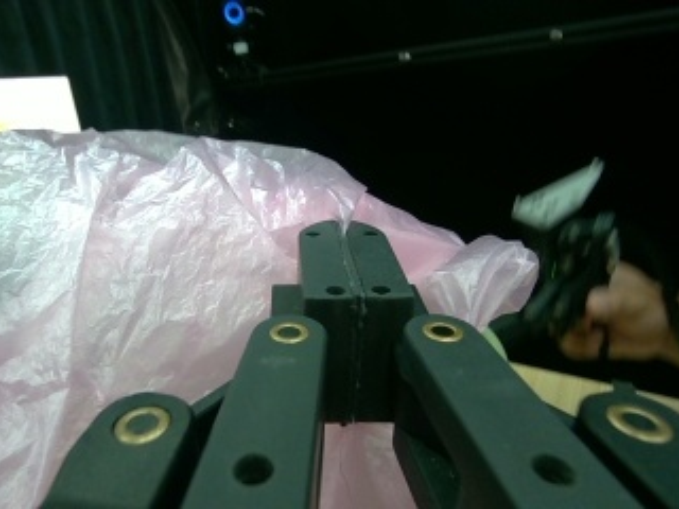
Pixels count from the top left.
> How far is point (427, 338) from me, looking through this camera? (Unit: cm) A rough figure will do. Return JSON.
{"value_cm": 8}
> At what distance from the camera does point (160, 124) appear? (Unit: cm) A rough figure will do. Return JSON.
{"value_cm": 230}
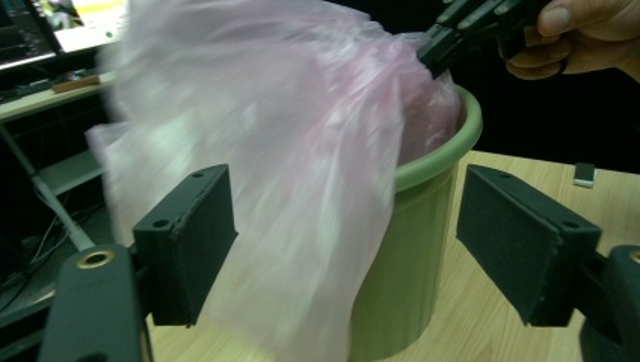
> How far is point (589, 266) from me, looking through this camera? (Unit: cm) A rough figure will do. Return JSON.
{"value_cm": 7}
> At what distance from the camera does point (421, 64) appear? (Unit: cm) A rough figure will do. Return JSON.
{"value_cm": 22}
